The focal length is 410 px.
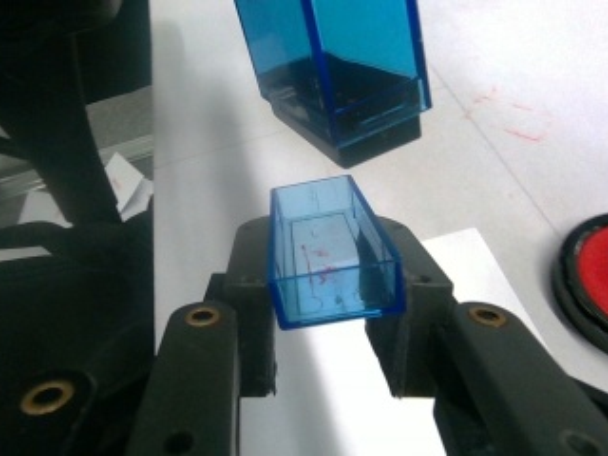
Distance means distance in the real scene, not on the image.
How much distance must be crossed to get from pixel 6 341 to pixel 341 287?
0.689 feet

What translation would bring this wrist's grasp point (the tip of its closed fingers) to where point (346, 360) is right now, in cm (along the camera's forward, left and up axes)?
(6.6, -1.5, -5.0)

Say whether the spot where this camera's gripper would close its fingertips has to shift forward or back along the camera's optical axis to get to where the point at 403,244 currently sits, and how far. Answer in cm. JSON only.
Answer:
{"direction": "back", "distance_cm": 2.1}

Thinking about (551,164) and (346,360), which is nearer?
(346,360)

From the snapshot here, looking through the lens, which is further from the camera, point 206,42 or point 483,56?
point 206,42

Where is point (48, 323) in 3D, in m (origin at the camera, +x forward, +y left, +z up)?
(0.224, 0.144, -0.054)

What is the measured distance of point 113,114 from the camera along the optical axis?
1.279 meters

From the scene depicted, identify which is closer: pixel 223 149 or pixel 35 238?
pixel 223 149

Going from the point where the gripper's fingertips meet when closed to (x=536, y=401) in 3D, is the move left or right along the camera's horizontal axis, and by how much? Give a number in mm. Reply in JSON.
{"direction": "right", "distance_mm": 27}

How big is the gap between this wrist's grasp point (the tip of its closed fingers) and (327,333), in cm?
8.5

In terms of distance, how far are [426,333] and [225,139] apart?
8.69 inches

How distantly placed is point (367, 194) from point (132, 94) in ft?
4.206

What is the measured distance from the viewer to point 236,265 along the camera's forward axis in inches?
3.33

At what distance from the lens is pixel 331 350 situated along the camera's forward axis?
0.182 meters

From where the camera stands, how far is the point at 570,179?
21.6 cm

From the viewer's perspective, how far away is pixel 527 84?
0.260 metres

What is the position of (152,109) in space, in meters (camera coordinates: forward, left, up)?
(0.300, 0.112, 0.088)

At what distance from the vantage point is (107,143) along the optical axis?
1.222m

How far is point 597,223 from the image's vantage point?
0.186 m

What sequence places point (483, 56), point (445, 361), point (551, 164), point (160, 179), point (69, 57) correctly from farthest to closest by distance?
point (69, 57) → point (483, 56) → point (160, 179) → point (551, 164) → point (445, 361)

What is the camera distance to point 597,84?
0.825ft

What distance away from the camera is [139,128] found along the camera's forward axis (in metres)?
1.261

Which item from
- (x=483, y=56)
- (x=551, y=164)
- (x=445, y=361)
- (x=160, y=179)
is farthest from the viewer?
(x=483, y=56)

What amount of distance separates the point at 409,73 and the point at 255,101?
0.732 feet

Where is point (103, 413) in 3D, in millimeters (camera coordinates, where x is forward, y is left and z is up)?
(60, 30, -28)

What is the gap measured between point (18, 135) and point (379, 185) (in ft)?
1.107
